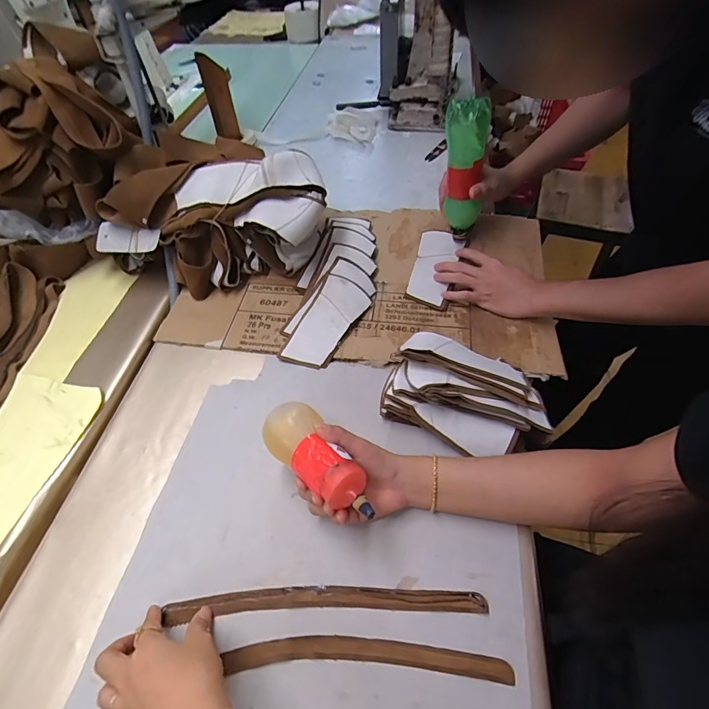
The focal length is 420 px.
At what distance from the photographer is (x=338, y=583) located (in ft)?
1.373

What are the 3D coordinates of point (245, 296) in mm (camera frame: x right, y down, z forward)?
(-177, -95, 679)

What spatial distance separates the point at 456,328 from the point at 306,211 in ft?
0.916

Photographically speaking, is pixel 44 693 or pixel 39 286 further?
pixel 39 286

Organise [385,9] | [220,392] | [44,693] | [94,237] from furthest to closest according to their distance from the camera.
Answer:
[385,9]
[94,237]
[220,392]
[44,693]

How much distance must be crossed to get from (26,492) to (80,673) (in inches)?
8.24

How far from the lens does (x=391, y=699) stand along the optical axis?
0.364 m

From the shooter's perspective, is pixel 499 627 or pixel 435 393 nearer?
pixel 499 627

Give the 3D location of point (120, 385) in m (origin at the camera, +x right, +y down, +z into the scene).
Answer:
(-0.326, 0.043, 0.580)

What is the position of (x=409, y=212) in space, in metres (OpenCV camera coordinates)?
(0.099, -0.254, 0.745)

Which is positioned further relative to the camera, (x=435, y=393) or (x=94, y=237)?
(x=94, y=237)

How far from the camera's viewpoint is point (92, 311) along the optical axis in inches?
26.17

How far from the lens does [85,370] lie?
0.597 m

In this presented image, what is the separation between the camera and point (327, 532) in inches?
17.60

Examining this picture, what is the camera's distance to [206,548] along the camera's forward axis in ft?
1.454

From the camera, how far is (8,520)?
45.9 centimetres

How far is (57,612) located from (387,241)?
64.6 cm

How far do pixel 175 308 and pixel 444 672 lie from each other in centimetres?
59.5

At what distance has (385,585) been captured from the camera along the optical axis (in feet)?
1.367

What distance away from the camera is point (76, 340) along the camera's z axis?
630 millimetres

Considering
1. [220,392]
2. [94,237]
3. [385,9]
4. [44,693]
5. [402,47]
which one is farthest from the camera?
[402,47]

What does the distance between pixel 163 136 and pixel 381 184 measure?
402mm

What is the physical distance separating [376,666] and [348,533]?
0.382ft
